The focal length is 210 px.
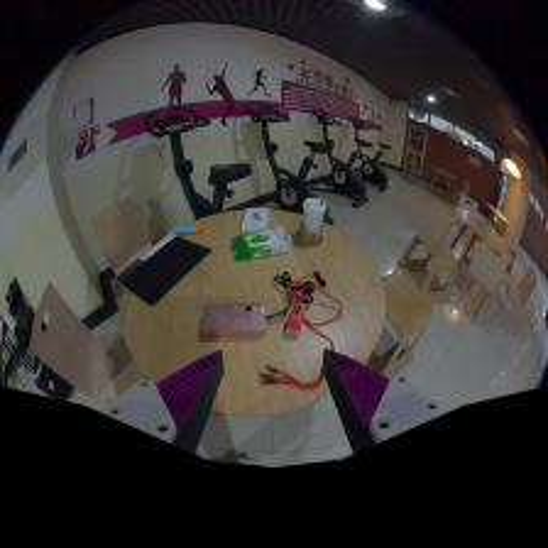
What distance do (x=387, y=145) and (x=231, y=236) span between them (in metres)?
4.020

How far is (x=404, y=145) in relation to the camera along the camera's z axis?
16.608ft

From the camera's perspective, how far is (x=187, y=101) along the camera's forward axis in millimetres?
1423

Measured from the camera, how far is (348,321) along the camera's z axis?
1.792ft

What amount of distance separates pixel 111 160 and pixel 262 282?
1814 millimetres

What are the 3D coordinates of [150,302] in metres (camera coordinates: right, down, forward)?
(-0.378, 0.088, 0.573)

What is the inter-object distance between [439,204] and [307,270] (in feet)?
17.215

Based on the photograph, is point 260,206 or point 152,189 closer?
point 152,189

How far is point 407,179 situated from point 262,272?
6.529 m

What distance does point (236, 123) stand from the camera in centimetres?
198.3

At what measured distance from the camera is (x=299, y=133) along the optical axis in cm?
275.2

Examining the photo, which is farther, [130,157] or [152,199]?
[152,199]

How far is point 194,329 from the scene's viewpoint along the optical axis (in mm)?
521

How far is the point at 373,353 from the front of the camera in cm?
125.2

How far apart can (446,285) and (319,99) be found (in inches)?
129.01

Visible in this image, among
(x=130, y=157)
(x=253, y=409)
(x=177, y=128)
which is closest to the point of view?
(x=253, y=409)

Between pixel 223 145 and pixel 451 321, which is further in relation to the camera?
pixel 223 145

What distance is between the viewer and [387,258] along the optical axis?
83.18 inches

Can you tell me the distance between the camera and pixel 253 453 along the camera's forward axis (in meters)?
0.800

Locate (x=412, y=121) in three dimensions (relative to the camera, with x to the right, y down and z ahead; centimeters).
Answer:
(446.2, -491.5, 433.8)

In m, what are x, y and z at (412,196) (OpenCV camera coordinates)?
(3.076, -1.699, 3.812)

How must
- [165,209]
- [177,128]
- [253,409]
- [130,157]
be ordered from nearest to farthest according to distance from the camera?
[253,409] < [177,128] < [130,157] < [165,209]

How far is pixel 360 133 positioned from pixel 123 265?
5338mm
